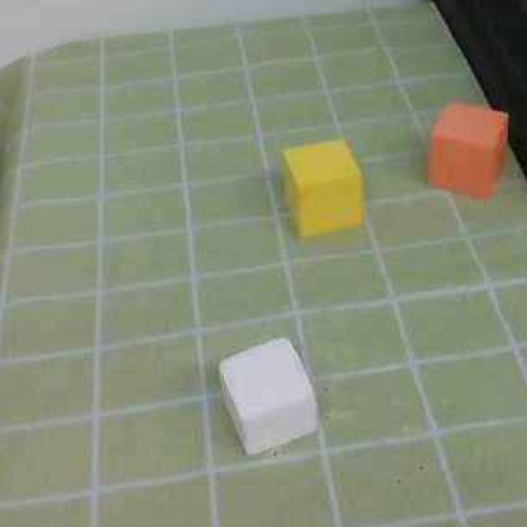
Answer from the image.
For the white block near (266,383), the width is 37 millimetres.
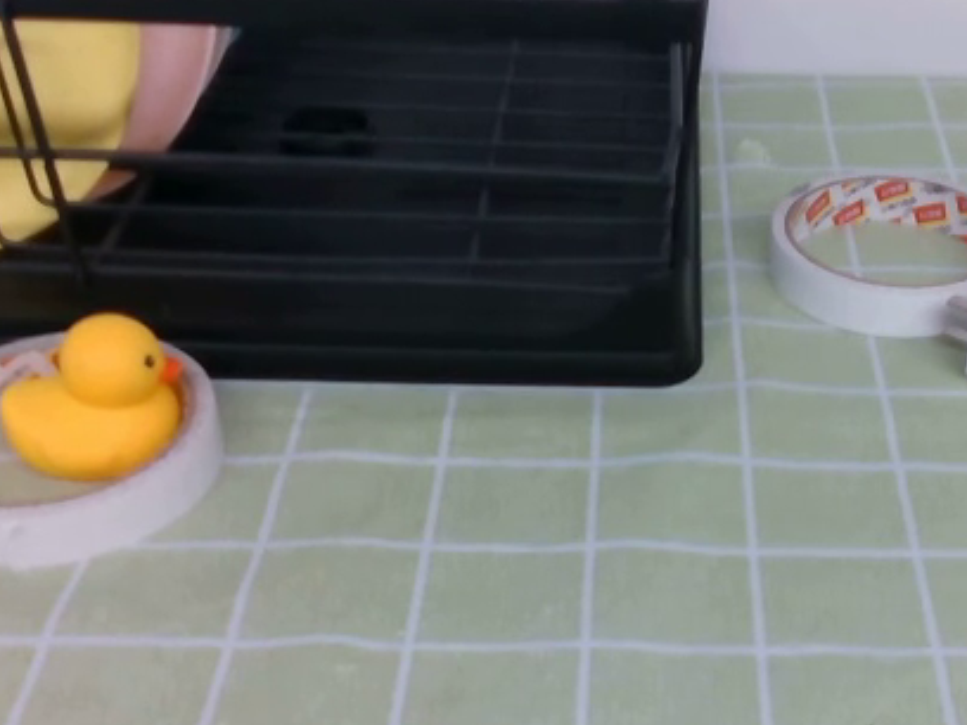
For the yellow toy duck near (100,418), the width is 51 millimetres.
